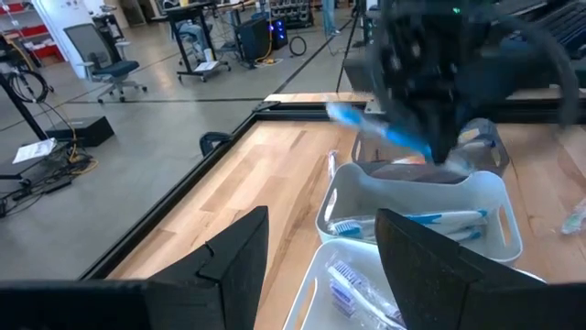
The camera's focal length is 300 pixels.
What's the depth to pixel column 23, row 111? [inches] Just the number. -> 105.4
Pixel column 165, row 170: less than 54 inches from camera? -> nope
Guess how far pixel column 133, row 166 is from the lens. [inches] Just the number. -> 99.8
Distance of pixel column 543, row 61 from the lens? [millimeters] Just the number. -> 193
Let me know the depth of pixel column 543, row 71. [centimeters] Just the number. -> 19.5
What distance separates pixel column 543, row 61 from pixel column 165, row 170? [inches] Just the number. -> 98.9
